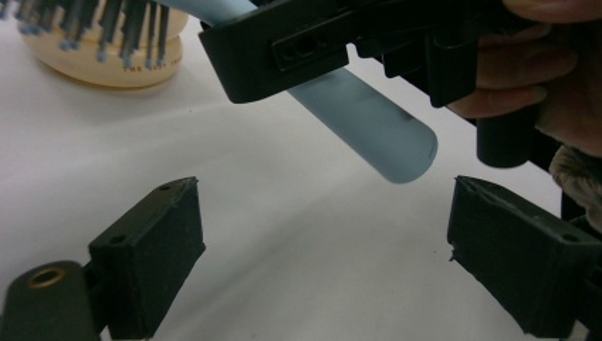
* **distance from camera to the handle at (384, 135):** 11 centimeters.
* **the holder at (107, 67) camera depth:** 21 centimeters.
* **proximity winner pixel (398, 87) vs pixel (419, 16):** Pixel (419, 16).
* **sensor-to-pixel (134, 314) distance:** 6 centimeters.
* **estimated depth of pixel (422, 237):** 23 centimeters.
